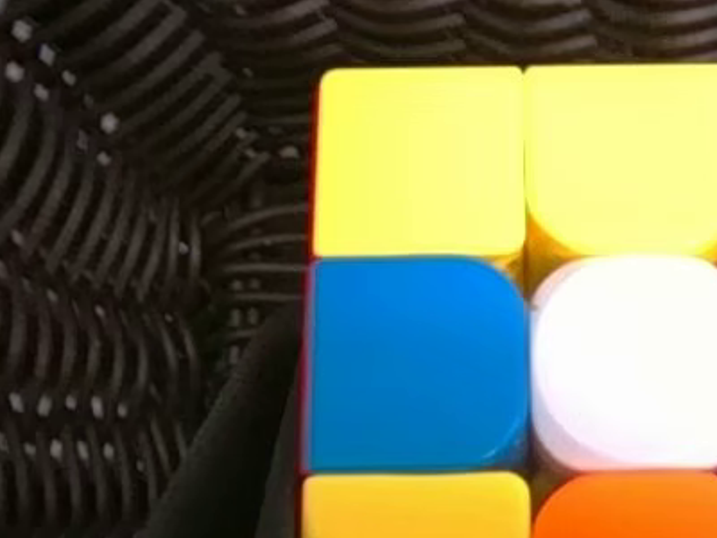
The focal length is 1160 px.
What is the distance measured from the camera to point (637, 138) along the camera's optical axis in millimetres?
103

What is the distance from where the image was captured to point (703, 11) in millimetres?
169

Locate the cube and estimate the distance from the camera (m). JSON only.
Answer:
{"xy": [642, 388], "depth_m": 0.095}

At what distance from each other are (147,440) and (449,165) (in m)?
0.109

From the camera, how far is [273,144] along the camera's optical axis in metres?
0.214

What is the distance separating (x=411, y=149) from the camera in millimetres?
106

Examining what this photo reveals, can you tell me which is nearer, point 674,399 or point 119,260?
point 674,399

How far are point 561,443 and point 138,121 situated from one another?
12.0 cm

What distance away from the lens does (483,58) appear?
7.40 inches

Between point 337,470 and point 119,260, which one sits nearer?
point 337,470

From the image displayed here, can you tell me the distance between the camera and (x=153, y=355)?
201 millimetres

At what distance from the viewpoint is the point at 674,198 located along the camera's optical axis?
101mm

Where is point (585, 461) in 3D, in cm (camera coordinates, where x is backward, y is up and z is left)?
(-9.4, -1.6, -1.9)

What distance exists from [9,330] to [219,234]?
0.188 feet

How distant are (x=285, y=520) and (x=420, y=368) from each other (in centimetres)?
1.7

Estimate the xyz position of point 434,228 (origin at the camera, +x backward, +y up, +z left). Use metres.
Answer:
(-0.102, 0.003, -0.007)

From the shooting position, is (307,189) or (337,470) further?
(307,189)

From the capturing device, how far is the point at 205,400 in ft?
0.698
